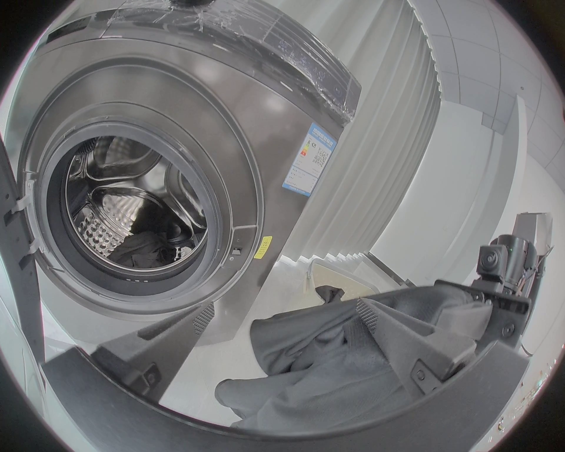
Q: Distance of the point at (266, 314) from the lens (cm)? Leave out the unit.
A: 68.1
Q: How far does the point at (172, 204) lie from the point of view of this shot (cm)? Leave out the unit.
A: 42.4
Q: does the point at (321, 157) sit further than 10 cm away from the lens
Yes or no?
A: Yes
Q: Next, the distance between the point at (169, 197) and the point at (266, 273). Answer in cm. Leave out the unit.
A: 37.6
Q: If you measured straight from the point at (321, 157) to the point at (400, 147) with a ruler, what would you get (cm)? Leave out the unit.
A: 153.2
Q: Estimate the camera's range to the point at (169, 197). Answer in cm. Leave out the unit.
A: 40.6
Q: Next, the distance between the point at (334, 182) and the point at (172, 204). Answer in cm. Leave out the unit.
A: 89.6
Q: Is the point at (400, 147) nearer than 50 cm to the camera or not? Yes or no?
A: No
